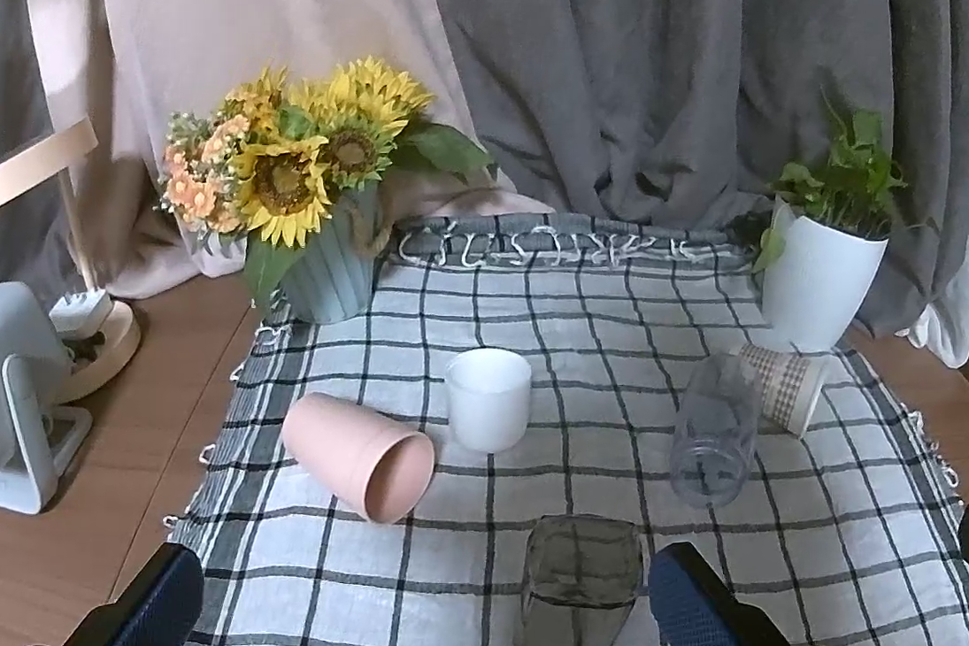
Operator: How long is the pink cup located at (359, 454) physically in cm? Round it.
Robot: 12 centimetres
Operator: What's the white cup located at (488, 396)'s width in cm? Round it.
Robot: 6 centimetres
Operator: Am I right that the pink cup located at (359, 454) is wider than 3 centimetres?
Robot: yes
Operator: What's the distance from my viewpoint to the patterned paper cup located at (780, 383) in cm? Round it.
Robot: 40 centimetres
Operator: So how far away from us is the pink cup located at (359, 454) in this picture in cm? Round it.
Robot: 36 centimetres
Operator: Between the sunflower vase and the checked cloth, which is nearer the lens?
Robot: the checked cloth
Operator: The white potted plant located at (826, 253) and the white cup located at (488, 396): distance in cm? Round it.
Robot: 38 centimetres
